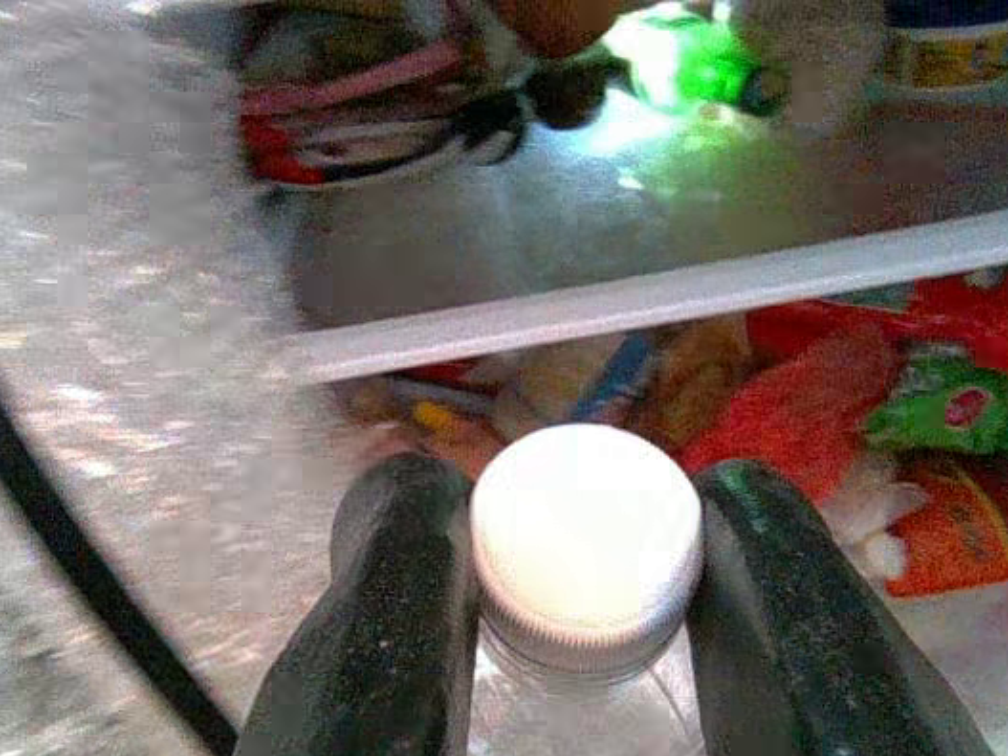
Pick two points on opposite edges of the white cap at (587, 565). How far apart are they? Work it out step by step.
Real size: about 3.1 cm
Endpoints: (587, 423), (587, 678)
Size in the image = 678 - 423 = 255 px
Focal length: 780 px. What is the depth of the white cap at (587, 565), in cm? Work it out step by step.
Depth = focal length * real size / size in the image = 780 * 3.1 / 255 = 9.5 cm
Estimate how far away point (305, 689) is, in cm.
6.2
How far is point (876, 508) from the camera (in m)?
0.40
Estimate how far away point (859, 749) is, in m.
0.06
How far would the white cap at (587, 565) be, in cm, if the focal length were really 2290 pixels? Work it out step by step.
Depth = focal length * real size / size in the image = 2290 * 3.1 / 255 = 27.8 cm
